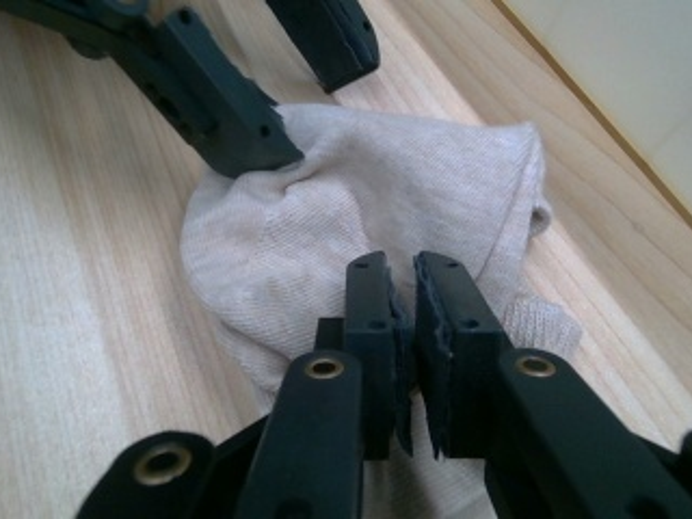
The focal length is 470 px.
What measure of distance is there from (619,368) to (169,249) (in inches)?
4.83

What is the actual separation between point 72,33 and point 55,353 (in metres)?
0.070

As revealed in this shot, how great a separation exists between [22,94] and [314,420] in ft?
0.476

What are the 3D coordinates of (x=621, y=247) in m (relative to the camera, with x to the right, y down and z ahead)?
(0.084, -0.004, 0.140)

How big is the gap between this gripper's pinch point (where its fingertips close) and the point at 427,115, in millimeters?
71

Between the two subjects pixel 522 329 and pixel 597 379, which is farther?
pixel 597 379

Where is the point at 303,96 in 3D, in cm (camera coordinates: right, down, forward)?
(-1.4, -5.3, 15.3)

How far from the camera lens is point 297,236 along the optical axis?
10.3 cm

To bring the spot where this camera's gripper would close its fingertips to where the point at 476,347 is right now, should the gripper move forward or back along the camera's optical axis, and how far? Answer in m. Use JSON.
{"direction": "back", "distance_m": 0.048}

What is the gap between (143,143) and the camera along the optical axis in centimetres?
13.8

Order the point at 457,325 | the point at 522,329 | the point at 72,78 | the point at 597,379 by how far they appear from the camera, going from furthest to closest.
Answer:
the point at 72,78 → the point at 597,379 → the point at 522,329 → the point at 457,325

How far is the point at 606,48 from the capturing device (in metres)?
0.147

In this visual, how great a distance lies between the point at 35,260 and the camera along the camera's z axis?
4.69 inches

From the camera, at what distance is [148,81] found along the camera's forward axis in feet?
0.346

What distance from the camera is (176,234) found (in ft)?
0.414

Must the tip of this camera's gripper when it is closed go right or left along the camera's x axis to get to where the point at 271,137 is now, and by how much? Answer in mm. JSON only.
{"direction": "left", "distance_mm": 30}

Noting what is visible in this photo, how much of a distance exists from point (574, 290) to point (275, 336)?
87mm

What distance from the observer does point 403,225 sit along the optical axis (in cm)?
9.9

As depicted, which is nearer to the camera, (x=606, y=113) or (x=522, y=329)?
(x=522, y=329)

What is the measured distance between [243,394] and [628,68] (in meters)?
0.148

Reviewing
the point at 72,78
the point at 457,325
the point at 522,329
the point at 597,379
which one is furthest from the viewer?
the point at 72,78

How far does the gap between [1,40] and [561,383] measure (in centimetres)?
18.4

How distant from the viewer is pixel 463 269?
0.268 ft

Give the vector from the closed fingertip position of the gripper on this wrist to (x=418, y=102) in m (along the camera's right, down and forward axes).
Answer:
(0.012, -0.059, 0.045)

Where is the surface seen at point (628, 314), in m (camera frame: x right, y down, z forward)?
(0.080, 0.016, 0.130)

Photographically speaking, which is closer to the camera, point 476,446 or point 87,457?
point 476,446

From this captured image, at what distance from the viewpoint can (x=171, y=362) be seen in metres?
0.111
